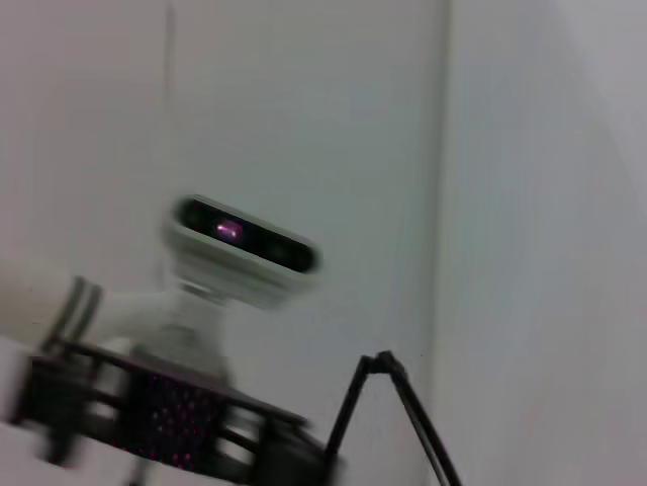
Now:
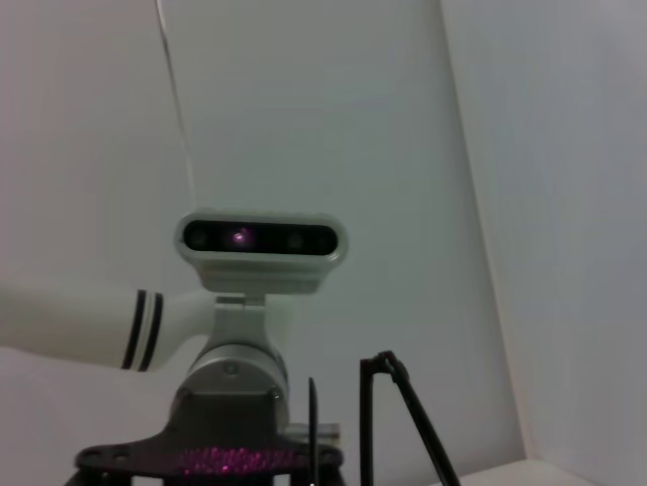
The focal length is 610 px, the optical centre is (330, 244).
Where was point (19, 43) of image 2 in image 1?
out of view
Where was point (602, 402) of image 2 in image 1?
[492, 471]
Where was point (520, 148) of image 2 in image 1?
[474, 210]
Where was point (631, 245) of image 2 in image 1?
[558, 329]
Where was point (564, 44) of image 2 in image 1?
[541, 124]
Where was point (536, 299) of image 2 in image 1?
[453, 357]
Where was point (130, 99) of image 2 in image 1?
[103, 54]
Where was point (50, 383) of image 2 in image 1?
out of view
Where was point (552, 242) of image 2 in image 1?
[483, 307]
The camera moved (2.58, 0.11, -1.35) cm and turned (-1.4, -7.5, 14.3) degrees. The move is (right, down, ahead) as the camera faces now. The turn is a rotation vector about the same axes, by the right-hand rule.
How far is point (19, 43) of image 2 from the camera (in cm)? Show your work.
Same point in image 1: out of view, so can't triangulate
Depth ~ 68.2 cm
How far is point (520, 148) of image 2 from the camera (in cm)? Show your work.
Same point in image 1: (474, 210)
Lens distortion: small
Corrected for the turn = (474, 210) rotated by (1.4, 7.5, -14.3) degrees = (546, 147)
Shift in x = 546 - 520 = 26 px
Pixels from centre = 546 - 330 = 216 px
Depth = (focal length * move right - pixels from centre * move ahead) / shift = (610 * 2.58 - 216 * (-1.35)) / 26 = (1573.8 - (-291.6)) / 26 = 1865.4 / 26 = 71.7 cm
